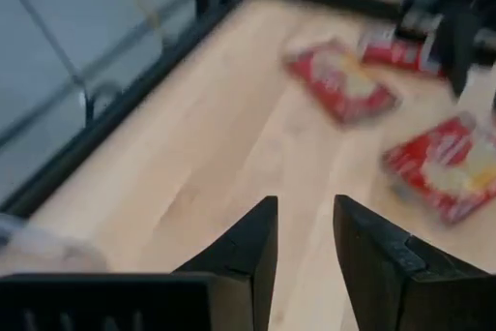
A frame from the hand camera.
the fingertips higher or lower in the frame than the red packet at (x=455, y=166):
lower
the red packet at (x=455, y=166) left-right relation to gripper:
right
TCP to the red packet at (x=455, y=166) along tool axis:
232 mm
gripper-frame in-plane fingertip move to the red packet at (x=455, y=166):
right by 188 mm, down by 72 mm
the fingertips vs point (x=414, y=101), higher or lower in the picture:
lower
